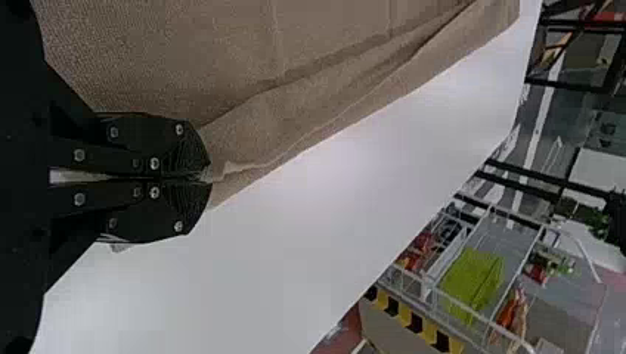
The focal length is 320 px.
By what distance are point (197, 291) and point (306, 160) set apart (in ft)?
0.631

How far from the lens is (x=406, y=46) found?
0.465 m

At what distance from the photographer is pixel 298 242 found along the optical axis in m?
0.444

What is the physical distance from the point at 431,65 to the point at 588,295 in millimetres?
2163

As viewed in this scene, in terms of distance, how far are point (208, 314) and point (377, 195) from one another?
32.3cm

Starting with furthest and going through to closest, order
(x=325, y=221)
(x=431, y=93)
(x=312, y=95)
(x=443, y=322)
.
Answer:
(x=443, y=322)
(x=431, y=93)
(x=325, y=221)
(x=312, y=95)

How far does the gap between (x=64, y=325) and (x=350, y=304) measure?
0.469 meters

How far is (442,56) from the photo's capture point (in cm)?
53.1

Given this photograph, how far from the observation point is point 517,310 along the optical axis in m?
1.408

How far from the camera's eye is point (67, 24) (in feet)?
0.703

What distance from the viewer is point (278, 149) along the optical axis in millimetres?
348

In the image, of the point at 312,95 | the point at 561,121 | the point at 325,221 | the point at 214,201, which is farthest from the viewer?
the point at 561,121

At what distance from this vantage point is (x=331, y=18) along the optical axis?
0.368m

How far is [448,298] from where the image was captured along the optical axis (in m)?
1.509

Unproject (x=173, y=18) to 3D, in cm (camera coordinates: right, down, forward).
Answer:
(-11.7, -12.7, 25.7)

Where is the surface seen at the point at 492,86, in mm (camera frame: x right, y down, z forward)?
(425, -218, 776)

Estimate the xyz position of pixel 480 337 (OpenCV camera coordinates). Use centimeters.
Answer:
(81.1, 80.6, 158.4)

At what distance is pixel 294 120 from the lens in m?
0.359

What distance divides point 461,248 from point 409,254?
274mm

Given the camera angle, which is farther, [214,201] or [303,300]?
[303,300]

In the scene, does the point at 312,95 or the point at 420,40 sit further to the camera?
the point at 420,40

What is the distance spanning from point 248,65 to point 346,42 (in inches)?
5.54

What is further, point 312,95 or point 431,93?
point 431,93
